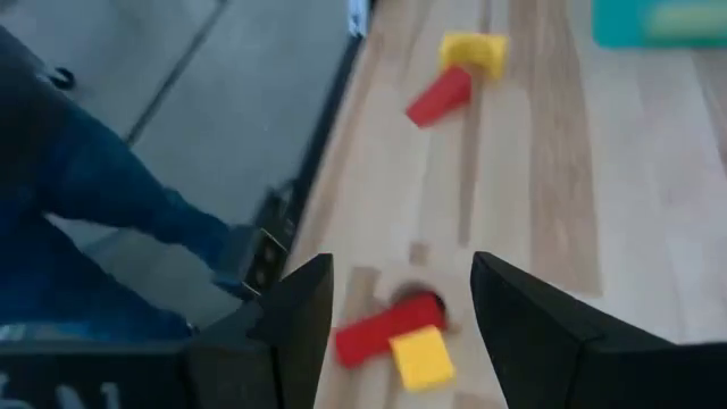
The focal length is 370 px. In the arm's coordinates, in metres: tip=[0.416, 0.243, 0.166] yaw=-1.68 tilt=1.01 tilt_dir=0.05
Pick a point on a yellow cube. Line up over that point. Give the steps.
Yellow cube: at (425, 365)
Where the gripper would land: (442, 371)
Gap right in the picture ≈ -0.009 m
Gap up in the picture ≈ 0.004 m
Picture right, in the arm's axes = (cos(yaw), sin(yaw)) = (cos(-1.68), sin(-1.68)) = (-0.109, -0.994)
Picture up, in the arm's axes = (-sin(yaw), cos(yaw)) = (0.994, -0.109)
Move = gap right · picture right + gap up · picture up = -0.009 · (-0.109, -0.994) + 0.004 · (0.994, -0.109) = (0.005, 0.009) m
Goal = tip + move = (0.416, 0.243) + (0.005, 0.009) = (0.421, 0.252) m
Distance to move = √(0.005² + 0.009²) = 0.010 m
Lined up to begin with (within 0.02 m)? 0.010 < 0.02, so yes
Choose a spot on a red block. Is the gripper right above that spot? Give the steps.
Red block: at (361, 340)
Where the gripper would land: (442, 371)
Gap right in the picture ≈ -0.052 m
Gap up in the picture ≈ 0.024 m
Picture right, in the arm's axes = (cos(yaw), sin(yaw)) = (cos(-1.68), sin(-1.68)) = (-0.109, -0.994)
Picture up, in the arm's axes = (-sin(yaw), cos(yaw)) = (0.994, -0.109)
Move = gap right · picture right + gap up · picture up = -0.052 · (-0.109, -0.994) + 0.024 · (0.994, -0.109) = (0.030, 0.049) m
Goal = tip + move = (0.416, 0.243) + (0.030, 0.049) = (0.446, 0.292) m
Distance to move = √(0.030² + 0.049²) = 0.057 m
Lined up (within 0.02 m)? 0.057 ≥ 0.02, so no
